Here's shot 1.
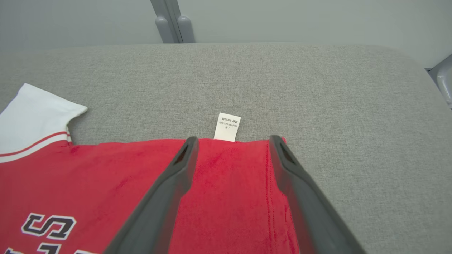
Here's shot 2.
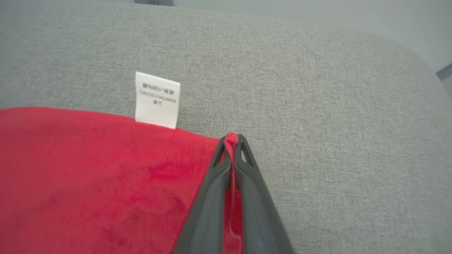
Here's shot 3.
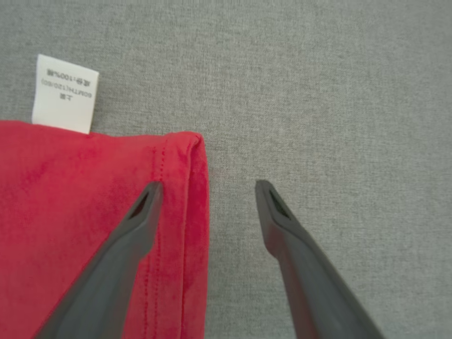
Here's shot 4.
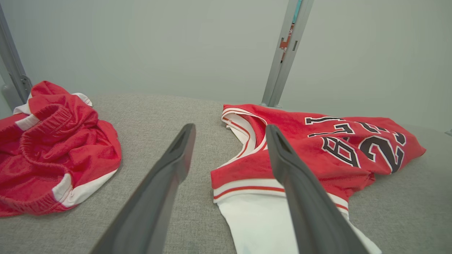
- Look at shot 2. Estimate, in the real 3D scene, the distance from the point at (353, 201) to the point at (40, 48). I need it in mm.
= 323
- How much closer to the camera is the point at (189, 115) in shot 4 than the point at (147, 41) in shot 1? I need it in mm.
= 255
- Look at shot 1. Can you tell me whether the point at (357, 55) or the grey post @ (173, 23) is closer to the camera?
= point at (357, 55)
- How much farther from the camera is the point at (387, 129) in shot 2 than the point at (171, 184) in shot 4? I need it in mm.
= 99
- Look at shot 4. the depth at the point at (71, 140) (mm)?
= 207
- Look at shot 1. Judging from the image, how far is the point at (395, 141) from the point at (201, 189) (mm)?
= 256
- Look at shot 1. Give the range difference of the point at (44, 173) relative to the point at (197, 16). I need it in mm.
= -315
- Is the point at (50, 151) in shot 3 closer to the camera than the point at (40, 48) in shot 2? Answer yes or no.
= Yes.
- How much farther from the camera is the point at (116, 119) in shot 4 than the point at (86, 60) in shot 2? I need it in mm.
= 143
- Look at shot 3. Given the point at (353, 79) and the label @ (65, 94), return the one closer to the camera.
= label @ (65, 94)
